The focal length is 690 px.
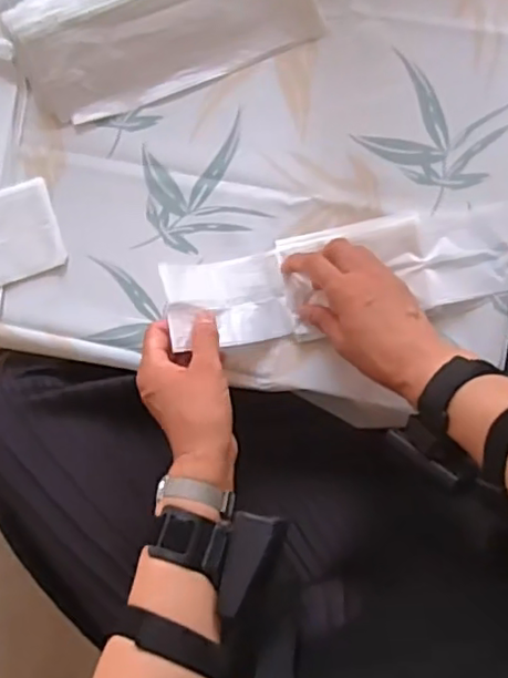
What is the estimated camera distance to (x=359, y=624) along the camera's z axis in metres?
0.479

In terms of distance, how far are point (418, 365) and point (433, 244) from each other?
0.456ft

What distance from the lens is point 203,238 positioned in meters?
0.639

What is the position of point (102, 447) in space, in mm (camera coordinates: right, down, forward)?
(-132, 92, 607)

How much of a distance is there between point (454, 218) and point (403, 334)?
14.6 centimetres

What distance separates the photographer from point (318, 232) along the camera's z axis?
2.068 feet

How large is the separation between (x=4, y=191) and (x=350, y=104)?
1.107 feet

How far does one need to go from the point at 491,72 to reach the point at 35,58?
420mm

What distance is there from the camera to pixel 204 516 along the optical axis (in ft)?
1.632

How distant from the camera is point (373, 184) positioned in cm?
62.0

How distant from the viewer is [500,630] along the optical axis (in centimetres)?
42.7

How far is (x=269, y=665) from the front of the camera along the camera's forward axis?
488 mm

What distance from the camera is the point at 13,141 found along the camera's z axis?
657 mm

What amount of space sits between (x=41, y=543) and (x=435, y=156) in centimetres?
49.2

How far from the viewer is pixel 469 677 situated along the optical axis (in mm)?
360

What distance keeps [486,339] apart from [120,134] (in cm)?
38.7

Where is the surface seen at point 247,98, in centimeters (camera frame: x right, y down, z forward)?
(-0.6, -22.6, 63.4)

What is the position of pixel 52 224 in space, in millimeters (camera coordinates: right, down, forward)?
(-191, -110, 650)
